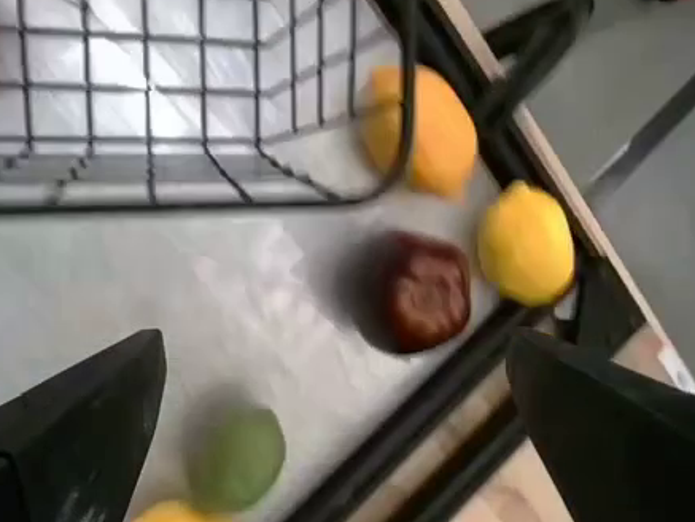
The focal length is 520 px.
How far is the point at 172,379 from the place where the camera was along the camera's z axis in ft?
0.905

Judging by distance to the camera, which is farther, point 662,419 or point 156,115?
point 156,115

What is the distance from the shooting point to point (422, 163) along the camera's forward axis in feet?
0.920

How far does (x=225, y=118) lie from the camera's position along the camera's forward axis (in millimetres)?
272

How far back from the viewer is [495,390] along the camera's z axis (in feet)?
1.124

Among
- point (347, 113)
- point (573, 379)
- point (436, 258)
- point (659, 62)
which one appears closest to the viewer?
point (573, 379)

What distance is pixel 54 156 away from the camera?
9.56 inches

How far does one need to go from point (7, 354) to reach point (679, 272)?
5.738 feet

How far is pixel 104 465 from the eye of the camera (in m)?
0.075

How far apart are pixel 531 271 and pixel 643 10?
1489 mm

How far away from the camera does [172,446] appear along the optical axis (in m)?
0.280

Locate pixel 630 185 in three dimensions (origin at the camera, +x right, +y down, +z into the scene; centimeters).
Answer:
(76.1, -20.5, 149.4)

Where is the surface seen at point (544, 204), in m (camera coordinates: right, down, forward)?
(0.108, -0.031, 0.301)

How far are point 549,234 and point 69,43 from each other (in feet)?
0.886

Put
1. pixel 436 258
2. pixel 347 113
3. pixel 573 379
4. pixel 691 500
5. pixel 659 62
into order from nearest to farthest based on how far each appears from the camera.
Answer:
pixel 691 500, pixel 573 379, pixel 436 258, pixel 347 113, pixel 659 62

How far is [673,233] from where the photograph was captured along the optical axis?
1565 millimetres

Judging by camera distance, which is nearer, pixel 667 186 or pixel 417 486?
pixel 417 486

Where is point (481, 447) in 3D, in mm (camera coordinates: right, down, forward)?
(84, 120, 341)

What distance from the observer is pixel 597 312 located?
0.356m

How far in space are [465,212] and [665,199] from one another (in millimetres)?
1466

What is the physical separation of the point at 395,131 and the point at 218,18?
111 mm

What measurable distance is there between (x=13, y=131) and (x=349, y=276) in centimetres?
19.3
